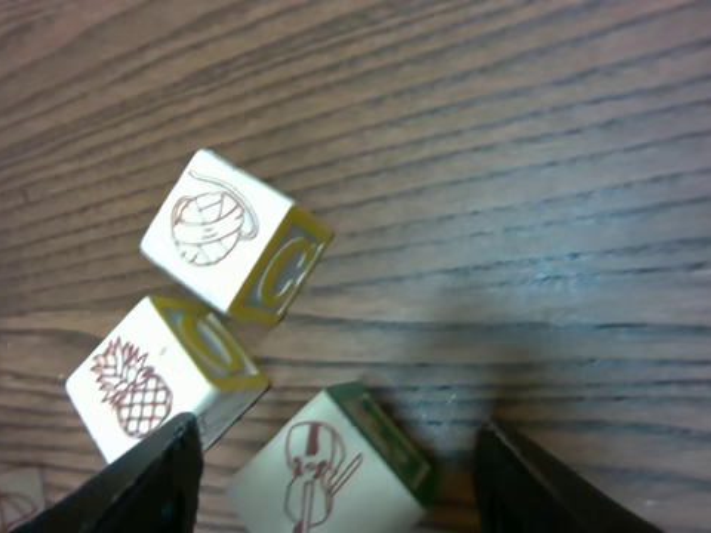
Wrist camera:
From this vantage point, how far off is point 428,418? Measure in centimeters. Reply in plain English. The distance between the lens and point 428,418 is 11.7 cm.
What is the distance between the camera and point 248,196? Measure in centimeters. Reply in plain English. Relative to the camera, point 248,196 sits at a depth of 10.8 cm.
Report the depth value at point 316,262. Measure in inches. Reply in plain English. The distance between the lens and point 316,262 is 5.2 in.
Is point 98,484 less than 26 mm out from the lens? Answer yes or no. No.
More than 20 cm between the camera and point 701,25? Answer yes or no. No.
